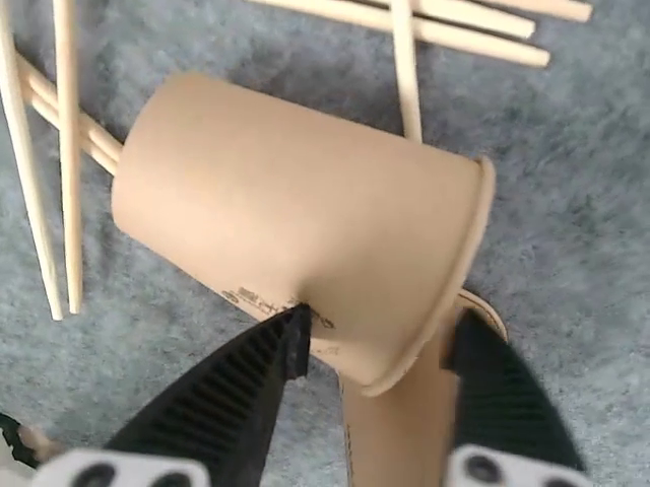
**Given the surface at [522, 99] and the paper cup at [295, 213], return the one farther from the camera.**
surface at [522, 99]

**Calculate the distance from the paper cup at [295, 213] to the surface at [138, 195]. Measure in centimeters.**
4.6

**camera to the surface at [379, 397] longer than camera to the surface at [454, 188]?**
yes

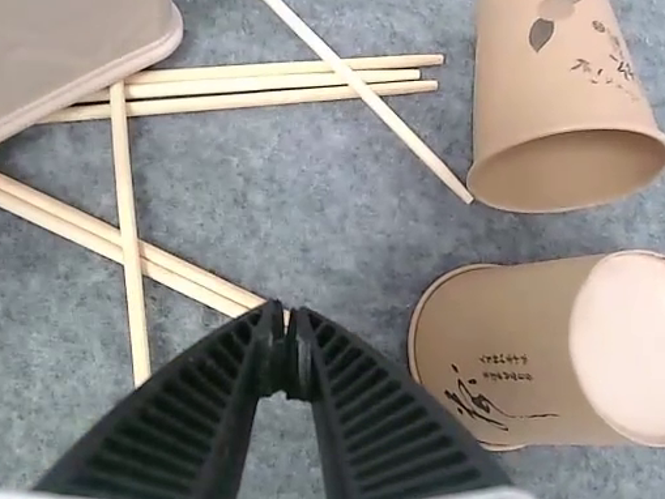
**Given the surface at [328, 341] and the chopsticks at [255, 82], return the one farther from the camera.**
chopsticks at [255, 82]

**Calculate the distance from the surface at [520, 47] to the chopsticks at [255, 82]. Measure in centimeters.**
10.6

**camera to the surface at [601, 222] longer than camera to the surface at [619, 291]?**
yes

